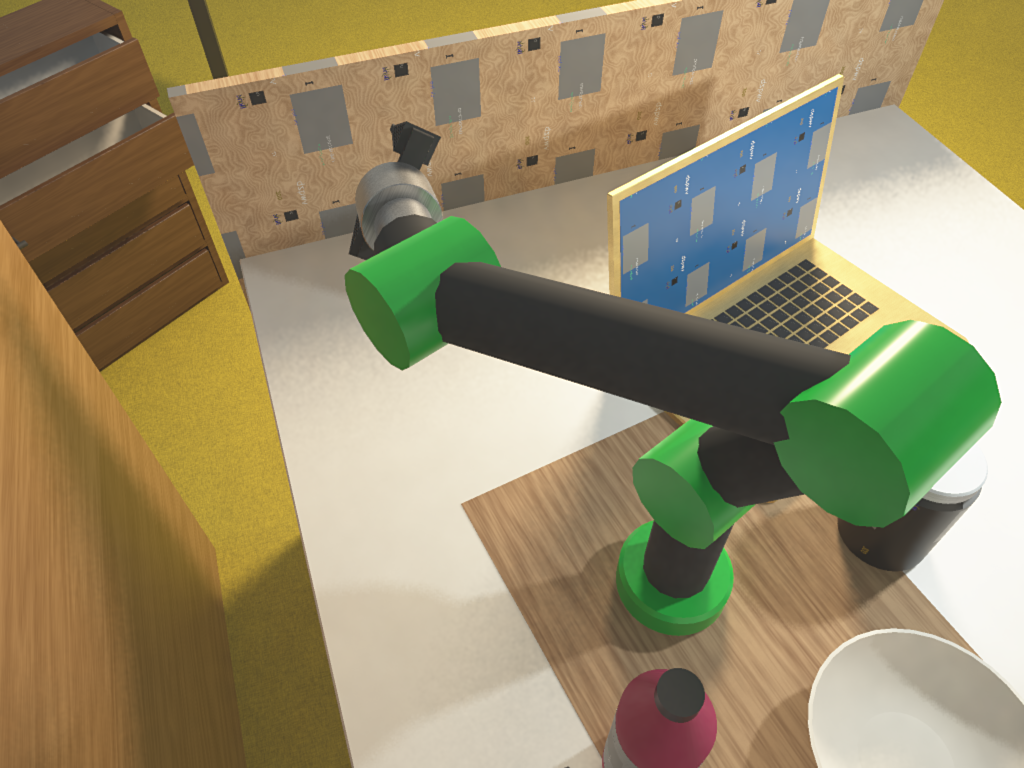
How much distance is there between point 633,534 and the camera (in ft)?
2.392

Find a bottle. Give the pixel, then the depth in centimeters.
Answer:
(661,722), 50.1 centimeters

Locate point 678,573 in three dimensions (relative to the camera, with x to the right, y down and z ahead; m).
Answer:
(0.139, 0.158, 0.653)

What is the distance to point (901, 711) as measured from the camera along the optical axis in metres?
0.657

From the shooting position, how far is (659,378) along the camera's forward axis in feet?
1.476

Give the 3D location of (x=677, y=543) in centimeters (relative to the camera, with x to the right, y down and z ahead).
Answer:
(13.1, 12.6, 61.9)

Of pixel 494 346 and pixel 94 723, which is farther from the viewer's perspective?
pixel 94 723

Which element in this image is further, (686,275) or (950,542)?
(686,275)

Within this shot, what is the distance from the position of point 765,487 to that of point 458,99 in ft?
2.181

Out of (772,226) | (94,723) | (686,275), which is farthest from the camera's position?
(772,226)

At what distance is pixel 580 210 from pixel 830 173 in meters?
0.374

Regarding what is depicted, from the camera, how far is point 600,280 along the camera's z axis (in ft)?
3.254

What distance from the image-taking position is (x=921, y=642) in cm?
65.3

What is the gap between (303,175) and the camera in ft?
3.155

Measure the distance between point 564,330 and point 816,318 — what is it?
56.5 centimetres

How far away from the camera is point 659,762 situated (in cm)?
51.2

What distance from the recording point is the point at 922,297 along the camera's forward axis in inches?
38.17

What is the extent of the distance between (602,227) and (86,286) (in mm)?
1186
